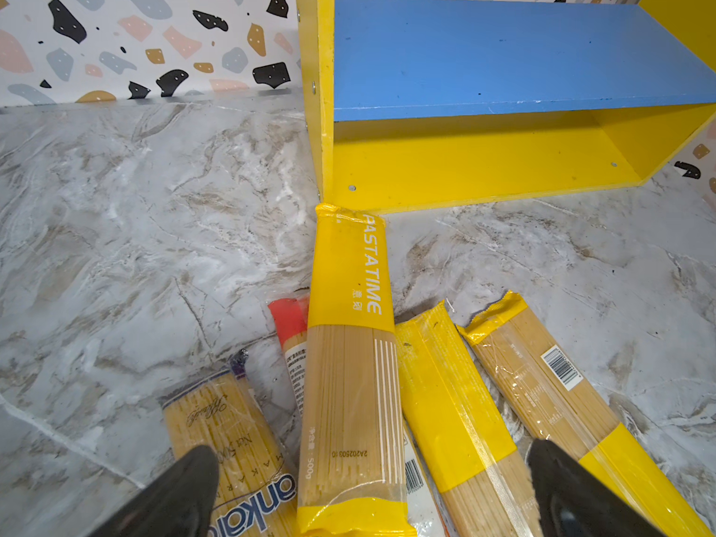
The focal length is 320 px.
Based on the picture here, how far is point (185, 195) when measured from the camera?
1.363ft

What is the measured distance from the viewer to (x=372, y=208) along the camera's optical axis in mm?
413

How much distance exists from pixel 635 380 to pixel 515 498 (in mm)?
204

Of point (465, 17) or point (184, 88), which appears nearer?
point (465, 17)

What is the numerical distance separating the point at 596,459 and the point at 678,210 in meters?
0.42

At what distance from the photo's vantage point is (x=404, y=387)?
0.30 meters

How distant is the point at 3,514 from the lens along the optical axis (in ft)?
0.83

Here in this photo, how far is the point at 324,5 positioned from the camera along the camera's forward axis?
227mm

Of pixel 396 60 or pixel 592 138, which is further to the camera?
pixel 592 138

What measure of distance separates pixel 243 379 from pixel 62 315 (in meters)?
0.20

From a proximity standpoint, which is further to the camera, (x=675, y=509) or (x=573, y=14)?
(x=573, y=14)

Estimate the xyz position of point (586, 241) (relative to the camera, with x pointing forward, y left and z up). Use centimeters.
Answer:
(42.4, -31.7, 3.5)

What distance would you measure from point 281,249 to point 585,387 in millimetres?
357

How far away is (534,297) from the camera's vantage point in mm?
376

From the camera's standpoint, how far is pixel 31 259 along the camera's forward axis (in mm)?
359

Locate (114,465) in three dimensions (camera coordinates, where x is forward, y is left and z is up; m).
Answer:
(0.271, 0.203, -0.154)

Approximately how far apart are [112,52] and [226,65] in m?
0.14

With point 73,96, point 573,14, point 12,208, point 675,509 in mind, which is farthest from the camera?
point 73,96

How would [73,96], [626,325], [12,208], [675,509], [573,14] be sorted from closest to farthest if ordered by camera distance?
1. [675,509]
2. [626,325]
3. [12,208]
4. [573,14]
5. [73,96]

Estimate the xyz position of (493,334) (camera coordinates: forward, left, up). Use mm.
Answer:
(329, -146, -67)

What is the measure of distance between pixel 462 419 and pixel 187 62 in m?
0.59

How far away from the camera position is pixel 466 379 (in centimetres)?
30.1

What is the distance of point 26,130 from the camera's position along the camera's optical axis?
451 millimetres
